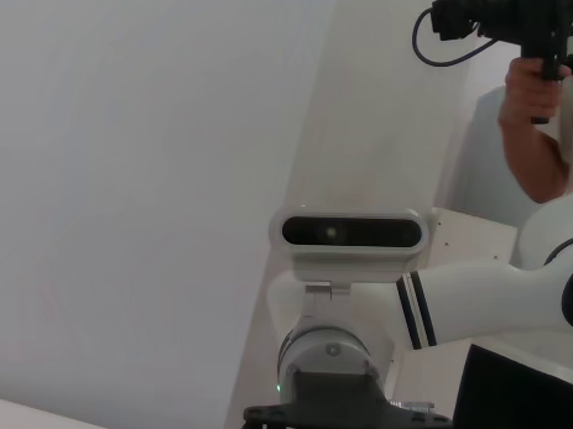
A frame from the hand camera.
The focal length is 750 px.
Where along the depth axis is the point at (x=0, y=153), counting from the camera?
Looks like 87.1cm.
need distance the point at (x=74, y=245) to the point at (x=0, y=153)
13.6cm
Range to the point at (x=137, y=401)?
Around 90.7cm.
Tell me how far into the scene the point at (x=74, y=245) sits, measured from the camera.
Around 88.8cm.
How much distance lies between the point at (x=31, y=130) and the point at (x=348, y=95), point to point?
Somewhere around 40.2cm.
